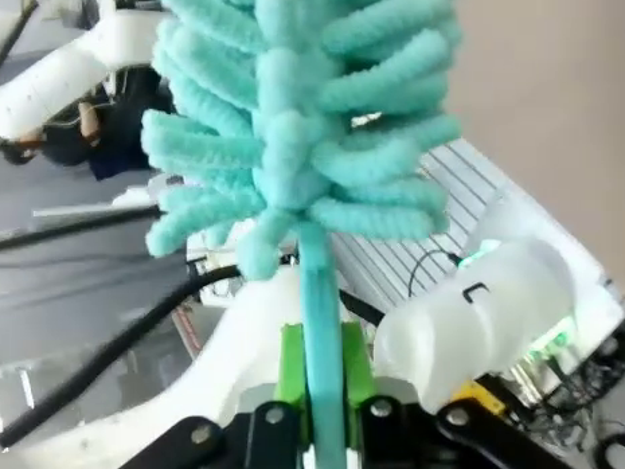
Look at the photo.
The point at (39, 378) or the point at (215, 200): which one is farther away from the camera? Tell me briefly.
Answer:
I think the point at (39, 378).
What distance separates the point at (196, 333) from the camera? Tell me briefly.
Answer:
Estimated at 3.7 feet.
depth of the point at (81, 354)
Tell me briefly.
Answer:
Looks like 10.2 feet.
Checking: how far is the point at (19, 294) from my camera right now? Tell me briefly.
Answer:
I'd estimate 10.4 feet.
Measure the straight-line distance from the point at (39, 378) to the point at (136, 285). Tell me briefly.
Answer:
Roughly 3.5 feet.
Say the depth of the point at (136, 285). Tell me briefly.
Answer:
11.8 feet.
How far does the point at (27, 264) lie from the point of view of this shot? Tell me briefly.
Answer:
Roughly 11.0 feet from the viewpoint.
